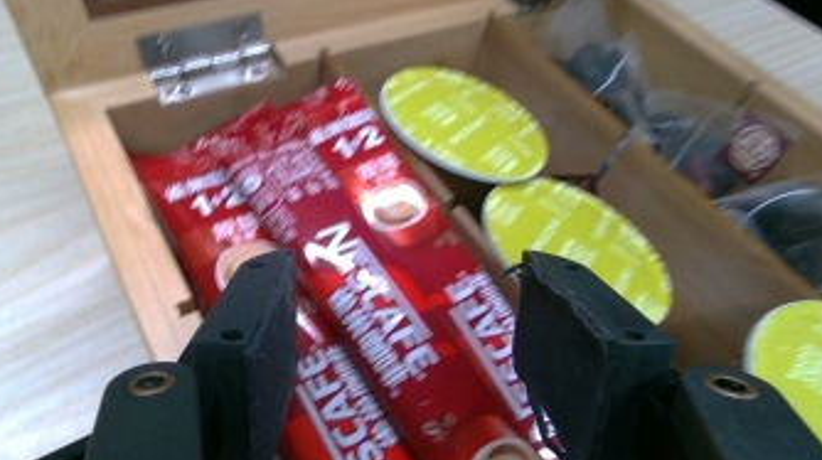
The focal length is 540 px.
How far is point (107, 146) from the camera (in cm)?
13.4
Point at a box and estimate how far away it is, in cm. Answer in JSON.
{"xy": [358, 25], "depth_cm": 17.8}
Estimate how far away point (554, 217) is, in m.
0.142
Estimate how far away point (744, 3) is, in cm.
38.7
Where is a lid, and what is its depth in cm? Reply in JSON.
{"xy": [542, 215], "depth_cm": 14.1}
